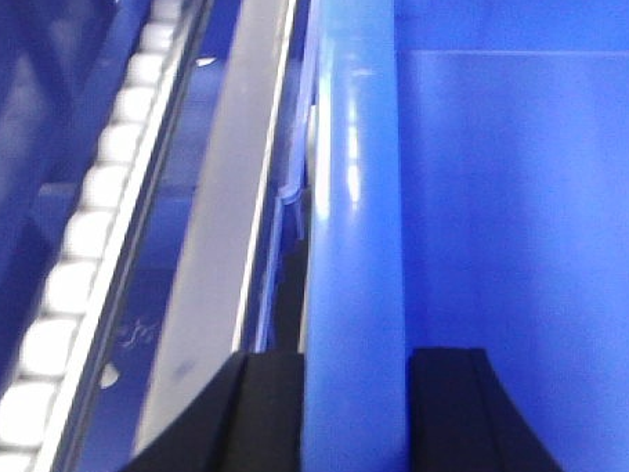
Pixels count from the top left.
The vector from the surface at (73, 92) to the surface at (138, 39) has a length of 10.4 cm.
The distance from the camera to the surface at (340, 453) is 9.2 cm.
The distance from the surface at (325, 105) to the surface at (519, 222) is 17.6 cm.
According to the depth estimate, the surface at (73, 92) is 45.2 cm from the camera.
